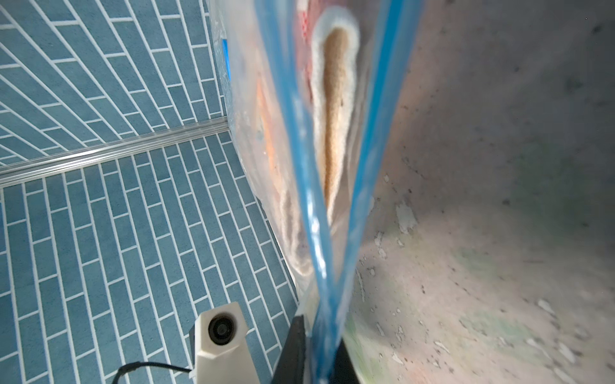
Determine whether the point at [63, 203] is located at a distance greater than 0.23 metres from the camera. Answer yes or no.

yes

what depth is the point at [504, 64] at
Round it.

It's 0.07 metres away.

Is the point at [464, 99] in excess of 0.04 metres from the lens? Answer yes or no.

yes

